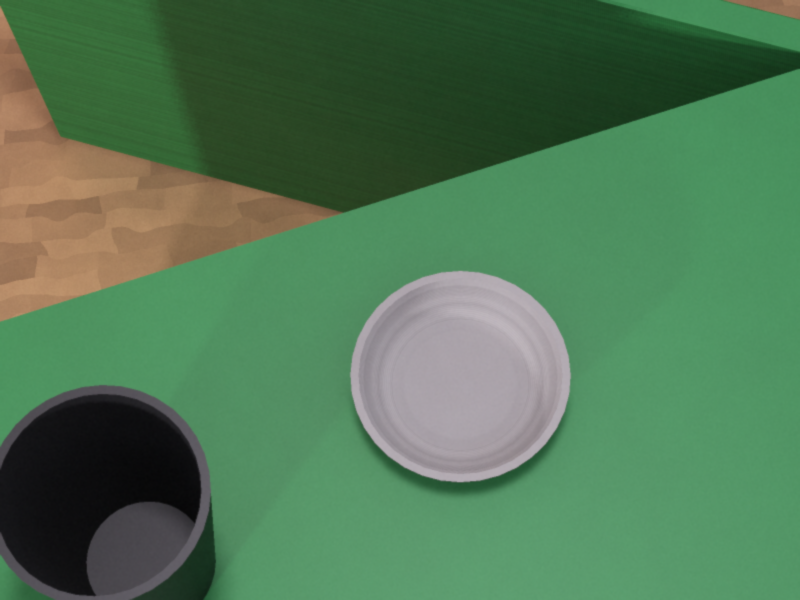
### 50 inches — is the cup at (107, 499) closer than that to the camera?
Yes

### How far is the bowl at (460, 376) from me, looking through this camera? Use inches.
30.2 inches

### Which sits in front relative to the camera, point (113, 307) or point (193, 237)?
Point (113, 307)

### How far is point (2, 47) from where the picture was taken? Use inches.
46.7 inches

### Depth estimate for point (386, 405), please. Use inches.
29.9 inches

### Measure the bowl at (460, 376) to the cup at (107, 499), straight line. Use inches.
5.5 inches

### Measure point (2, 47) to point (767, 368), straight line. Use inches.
23.1 inches

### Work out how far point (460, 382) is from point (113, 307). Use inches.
5.4 inches

